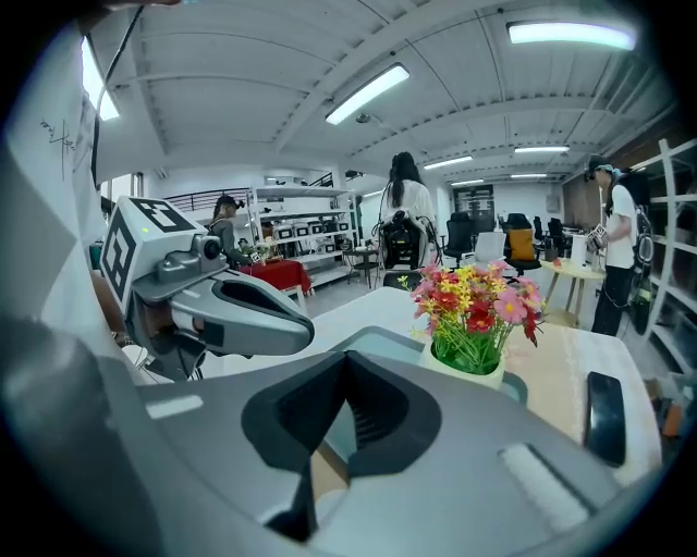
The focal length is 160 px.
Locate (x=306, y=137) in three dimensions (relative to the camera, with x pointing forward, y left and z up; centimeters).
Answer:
(249.6, 79.8, 250.9)

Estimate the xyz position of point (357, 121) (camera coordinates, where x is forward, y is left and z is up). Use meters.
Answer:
(1.699, -0.104, 1.981)

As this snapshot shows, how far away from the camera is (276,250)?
208.1cm

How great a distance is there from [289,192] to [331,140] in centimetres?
148.0

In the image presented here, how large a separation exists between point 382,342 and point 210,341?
12.96 inches

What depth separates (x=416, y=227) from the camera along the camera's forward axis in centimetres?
99.7

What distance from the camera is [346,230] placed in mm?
3458

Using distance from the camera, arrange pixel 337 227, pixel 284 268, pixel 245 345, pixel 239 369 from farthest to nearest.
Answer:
pixel 337 227 > pixel 284 268 > pixel 239 369 > pixel 245 345

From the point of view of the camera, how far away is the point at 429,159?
3.824 m

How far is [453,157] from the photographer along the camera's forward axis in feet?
11.576

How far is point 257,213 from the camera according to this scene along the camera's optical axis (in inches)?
81.74

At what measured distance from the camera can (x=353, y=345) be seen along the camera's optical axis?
35.1cm

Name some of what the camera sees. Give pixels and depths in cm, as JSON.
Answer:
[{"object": "potted flower", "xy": [476, 318], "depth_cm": 15.3}]

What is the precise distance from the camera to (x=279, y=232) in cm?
249.9

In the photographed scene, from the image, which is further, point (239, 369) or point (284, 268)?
point (284, 268)

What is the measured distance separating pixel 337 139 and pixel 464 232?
9.936 feet

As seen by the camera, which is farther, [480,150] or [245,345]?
[480,150]

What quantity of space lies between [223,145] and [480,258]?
4.589 m
